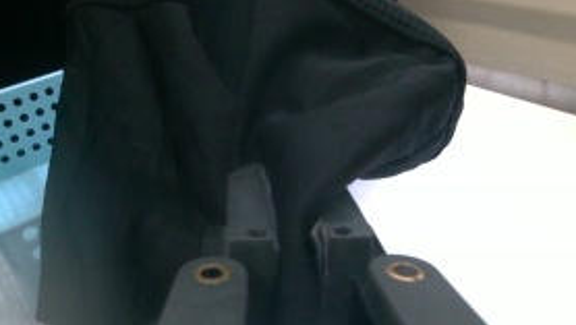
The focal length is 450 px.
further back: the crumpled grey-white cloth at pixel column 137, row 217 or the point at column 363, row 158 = not in view
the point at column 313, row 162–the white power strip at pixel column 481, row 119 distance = no white power strip in view
cloth pixel = column 247, row 83
farther object (the point at column 127, row 158 | the point at column 378, row 85) = the point at column 127, row 158
